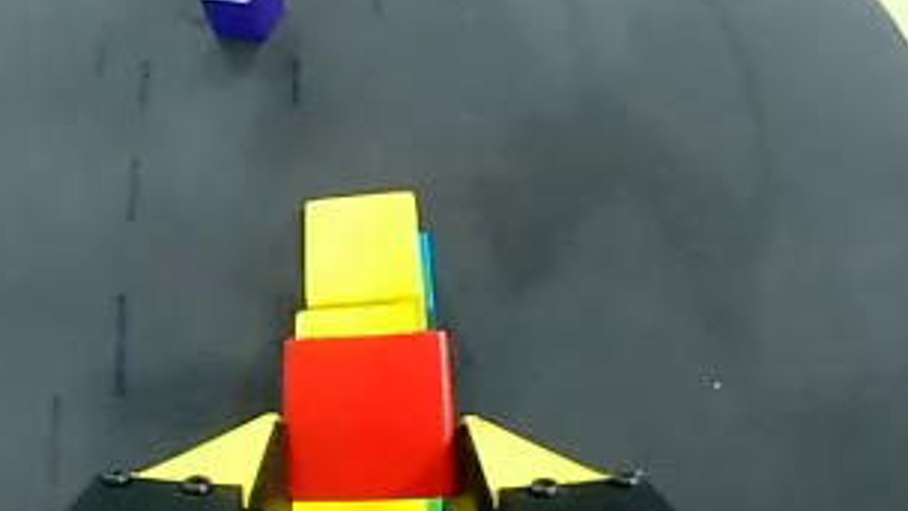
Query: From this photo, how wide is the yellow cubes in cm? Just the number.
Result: 3.0
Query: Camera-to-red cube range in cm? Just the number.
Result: 10.7
